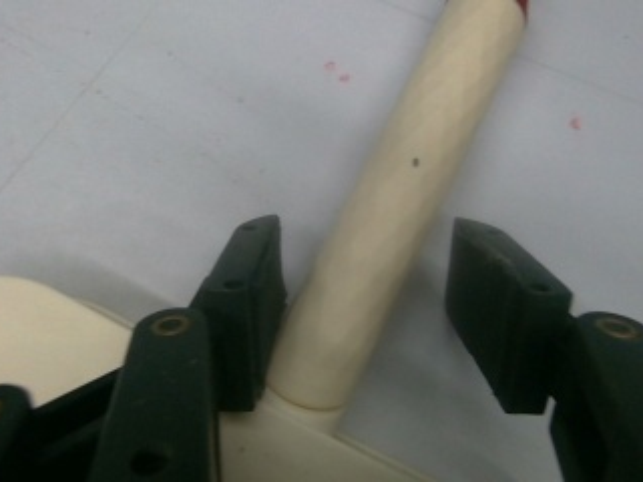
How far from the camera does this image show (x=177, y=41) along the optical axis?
0.449 feet

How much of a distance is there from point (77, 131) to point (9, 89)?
26 millimetres

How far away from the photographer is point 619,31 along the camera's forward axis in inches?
5.60

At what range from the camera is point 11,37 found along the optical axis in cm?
13.6

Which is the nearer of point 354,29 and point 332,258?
point 332,258

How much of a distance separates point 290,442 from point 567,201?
3.89 inches

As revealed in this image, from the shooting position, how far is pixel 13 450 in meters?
0.051

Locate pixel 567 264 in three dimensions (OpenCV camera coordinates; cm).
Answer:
(6.6, 0.6, 11.6)

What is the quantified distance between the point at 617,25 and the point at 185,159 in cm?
14.7

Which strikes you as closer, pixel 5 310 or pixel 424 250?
pixel 5 310

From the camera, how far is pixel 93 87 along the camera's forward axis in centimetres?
13.1

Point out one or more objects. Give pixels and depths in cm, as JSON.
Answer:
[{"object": "brush handle", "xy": [408, 191], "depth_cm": 10.5}]

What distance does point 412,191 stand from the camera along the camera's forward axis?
10.6 cm

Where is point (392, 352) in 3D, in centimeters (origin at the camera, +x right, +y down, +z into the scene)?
(1.8, 2.8, 10.8)

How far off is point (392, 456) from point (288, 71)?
0.111 meters

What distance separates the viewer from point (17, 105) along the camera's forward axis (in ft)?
0.421

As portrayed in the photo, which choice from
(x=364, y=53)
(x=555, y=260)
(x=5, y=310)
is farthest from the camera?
(x=364, y=53)

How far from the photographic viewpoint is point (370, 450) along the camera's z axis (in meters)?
0.098
